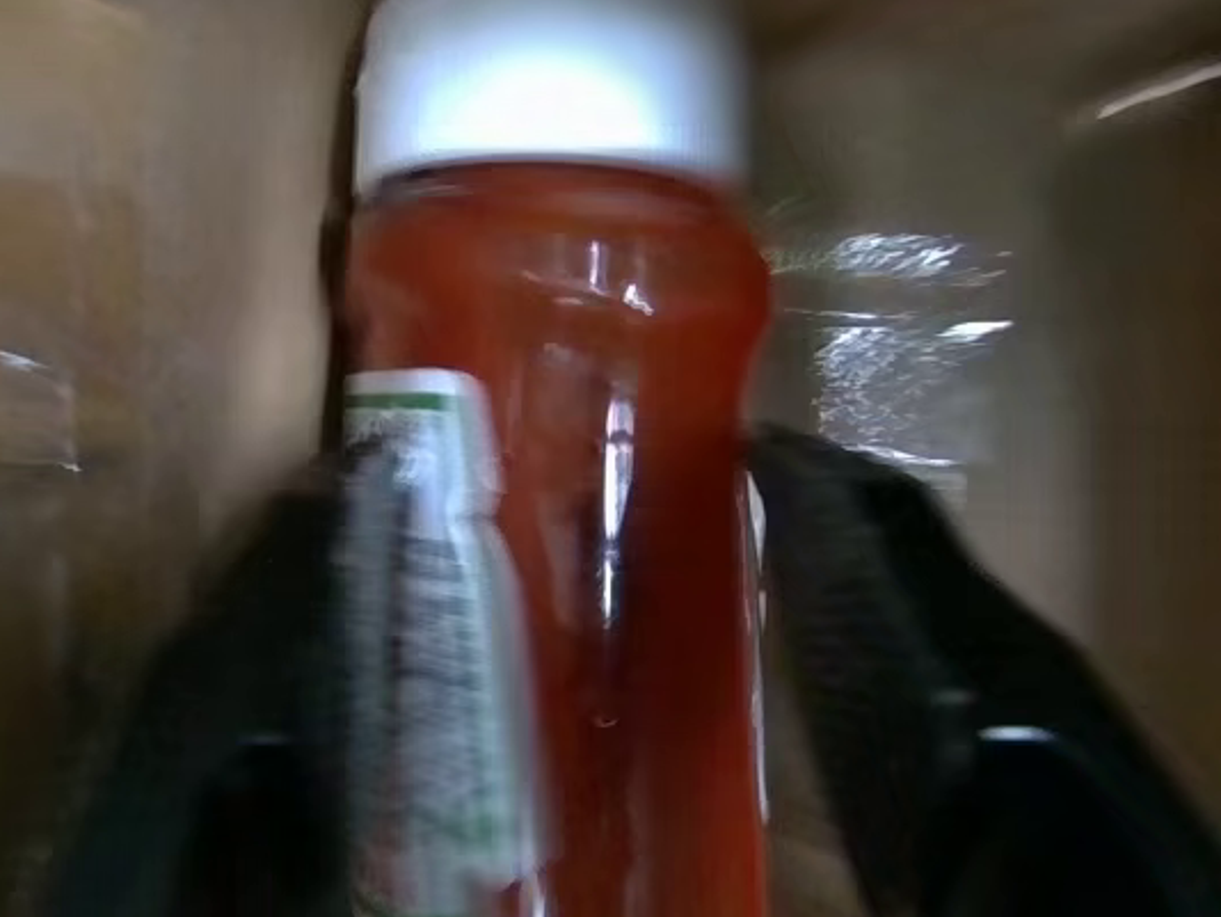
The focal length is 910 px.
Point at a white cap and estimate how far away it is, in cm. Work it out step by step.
Position in the image: (549, 51)
Opposite edges: (360, 65), (742, 54)
Size in pixels = sqrt((742 - 360)**2 + (65 - 54)**2) = 382 px
True size ~ 4.3 cm
Distance from the camera = focal length * true size / size in pixels = 910 * 4.3 / 382 = 10.2 cm
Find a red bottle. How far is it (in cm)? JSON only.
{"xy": [549, 520], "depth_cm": 9.5}
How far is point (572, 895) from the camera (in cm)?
9.3
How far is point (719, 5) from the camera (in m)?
0.101
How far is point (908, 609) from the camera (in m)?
0.069
